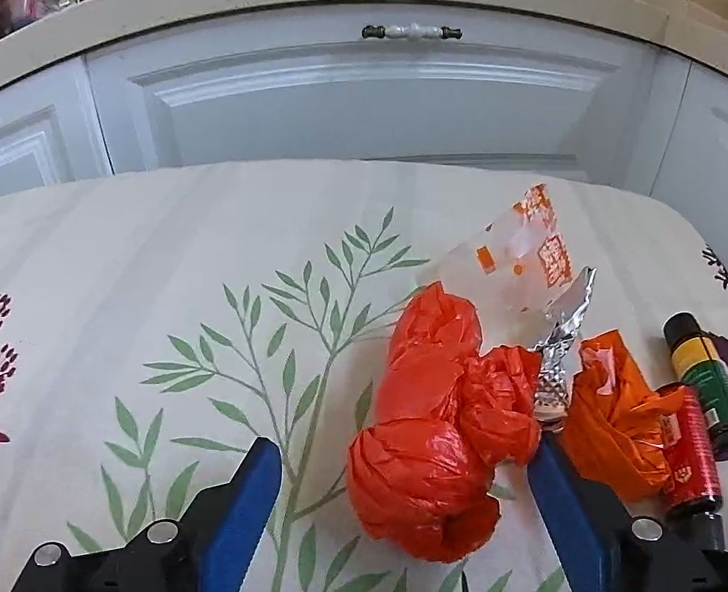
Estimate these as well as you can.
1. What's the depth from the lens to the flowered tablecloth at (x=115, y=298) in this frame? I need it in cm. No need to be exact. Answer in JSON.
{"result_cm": 21}
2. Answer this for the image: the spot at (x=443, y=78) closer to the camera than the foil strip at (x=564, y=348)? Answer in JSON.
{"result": false}
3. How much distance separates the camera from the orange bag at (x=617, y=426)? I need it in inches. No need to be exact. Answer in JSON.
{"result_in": 5}
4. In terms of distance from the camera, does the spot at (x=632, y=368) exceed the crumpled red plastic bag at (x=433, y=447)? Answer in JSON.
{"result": true}
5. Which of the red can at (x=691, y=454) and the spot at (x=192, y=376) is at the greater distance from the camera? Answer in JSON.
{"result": "spot at (x=192, y=376)"}
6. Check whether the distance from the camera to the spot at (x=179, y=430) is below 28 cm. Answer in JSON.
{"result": true}
